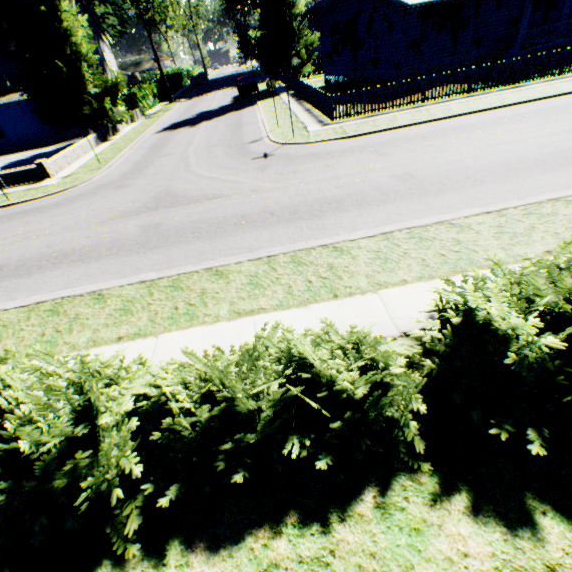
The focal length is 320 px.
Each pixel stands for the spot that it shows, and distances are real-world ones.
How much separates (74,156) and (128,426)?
73.0ft

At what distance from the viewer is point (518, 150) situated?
33.4 ft

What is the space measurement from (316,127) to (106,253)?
12611 millimetres

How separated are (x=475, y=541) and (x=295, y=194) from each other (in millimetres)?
9173

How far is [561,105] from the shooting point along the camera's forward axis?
1334 centimetres

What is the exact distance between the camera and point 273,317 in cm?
566

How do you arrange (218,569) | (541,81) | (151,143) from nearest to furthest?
1. (218,569)
2. (541,81)
3. (151,143)

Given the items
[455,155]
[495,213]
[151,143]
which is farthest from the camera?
[151,143]

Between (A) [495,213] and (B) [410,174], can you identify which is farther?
(B) [410,174]

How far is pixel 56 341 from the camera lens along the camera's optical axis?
20.0 ft

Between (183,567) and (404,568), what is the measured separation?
211 cm

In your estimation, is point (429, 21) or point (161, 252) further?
point (429, 21)

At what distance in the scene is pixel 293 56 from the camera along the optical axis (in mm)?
33020

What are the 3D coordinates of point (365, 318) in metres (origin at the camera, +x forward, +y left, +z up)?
(5.27, -1.32, -0.54)

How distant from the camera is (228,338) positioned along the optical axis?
17.8 ft

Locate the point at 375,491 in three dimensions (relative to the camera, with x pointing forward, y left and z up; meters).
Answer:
(3.36, -0.95, -2.18)

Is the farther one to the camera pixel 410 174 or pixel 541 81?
pixel 541 81

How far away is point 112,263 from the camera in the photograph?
855 cm

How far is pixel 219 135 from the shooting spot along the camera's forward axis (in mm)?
19781

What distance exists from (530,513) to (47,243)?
12.9 metres

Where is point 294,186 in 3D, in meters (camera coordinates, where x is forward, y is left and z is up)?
(10.83, -0.29, 3.35)

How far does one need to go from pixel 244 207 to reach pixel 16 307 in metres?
6.30

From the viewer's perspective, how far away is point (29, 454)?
137 inches
